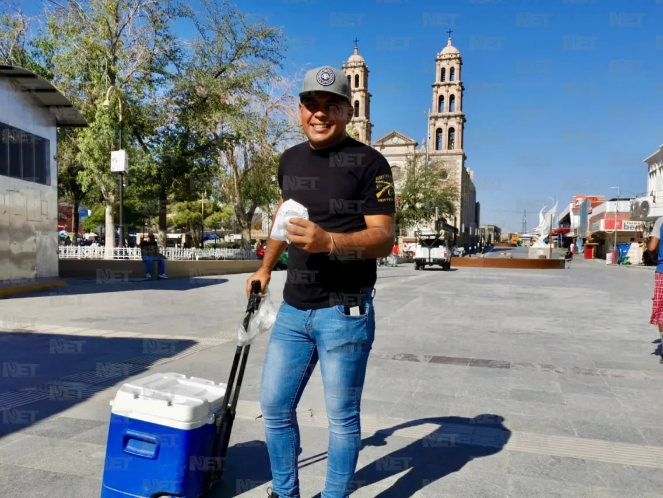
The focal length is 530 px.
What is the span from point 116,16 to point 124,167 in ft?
23.7

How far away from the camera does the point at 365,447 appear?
10.6 ft

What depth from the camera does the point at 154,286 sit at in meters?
13.8

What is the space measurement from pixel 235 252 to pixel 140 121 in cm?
641

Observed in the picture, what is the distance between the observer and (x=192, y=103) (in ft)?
68.1

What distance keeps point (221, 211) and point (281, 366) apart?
2007 inches

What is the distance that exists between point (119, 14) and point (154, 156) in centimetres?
515

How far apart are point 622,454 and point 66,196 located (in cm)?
3135

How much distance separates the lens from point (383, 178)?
6.93 ft

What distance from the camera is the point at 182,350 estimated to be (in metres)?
5.86

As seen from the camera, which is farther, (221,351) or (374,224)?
(221,351)

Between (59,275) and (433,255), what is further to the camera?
(433,255)

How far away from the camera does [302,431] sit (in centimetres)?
345

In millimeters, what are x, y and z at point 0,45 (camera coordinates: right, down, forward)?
(-12818, -7854, 20313)

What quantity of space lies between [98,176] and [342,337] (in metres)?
19.1

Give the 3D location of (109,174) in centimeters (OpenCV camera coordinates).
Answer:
(-806, -271, 1911)

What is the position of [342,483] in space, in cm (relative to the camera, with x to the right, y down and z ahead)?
(5, 96, 215)

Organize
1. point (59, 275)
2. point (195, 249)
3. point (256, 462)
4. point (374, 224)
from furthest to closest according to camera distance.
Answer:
point (195, 249) > point (59, 275) > point (256, 462) > point (374, 224)

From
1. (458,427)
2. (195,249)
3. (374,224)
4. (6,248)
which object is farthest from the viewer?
(195,249)

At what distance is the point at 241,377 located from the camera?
2.46m

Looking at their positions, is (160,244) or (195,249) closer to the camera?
(195,249)

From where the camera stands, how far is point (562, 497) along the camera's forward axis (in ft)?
8.63

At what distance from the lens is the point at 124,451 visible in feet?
7.31
